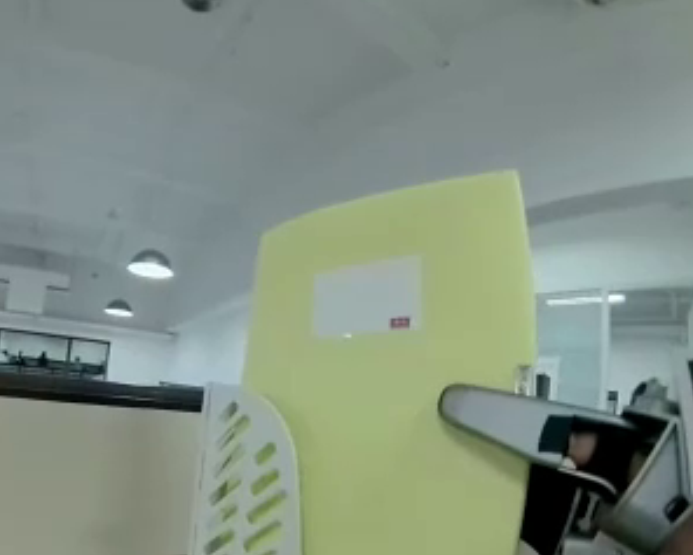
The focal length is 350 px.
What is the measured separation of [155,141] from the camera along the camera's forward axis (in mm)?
3292

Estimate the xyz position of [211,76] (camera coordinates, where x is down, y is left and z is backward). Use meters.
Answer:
(-1.739, 0.995, -2.819)

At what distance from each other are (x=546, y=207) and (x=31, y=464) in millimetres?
2681

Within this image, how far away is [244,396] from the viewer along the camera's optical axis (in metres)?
0.24

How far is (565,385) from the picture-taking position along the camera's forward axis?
339.2 cm

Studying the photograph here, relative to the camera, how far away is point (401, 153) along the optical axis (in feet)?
9.99

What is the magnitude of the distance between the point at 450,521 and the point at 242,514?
14.6 centimetres

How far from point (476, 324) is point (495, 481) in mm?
92

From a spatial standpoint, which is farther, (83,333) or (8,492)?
(83,333)

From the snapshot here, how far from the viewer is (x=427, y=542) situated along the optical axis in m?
0.17

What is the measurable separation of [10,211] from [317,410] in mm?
5260

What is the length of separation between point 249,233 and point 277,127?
135.0cm

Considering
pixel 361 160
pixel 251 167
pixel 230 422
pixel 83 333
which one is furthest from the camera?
pixel 83 333

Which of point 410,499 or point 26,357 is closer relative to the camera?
point 410,499

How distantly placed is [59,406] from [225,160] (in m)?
3.77

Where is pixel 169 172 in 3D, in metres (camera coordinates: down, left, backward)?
(-1.265, 1.850, -3.703)

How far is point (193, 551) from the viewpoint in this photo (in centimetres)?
20.7

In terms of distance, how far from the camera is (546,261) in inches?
145.23

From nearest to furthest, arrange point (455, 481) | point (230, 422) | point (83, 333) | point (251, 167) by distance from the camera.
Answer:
point (455, 481), point (230, 422), point (251, 167), point (83, 333)

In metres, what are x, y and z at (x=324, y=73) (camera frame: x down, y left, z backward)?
(-1.706, 0.113, -2.997)

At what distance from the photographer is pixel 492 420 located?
0.18 m

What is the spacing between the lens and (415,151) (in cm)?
296.5

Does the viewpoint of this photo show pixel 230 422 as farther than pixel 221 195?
No
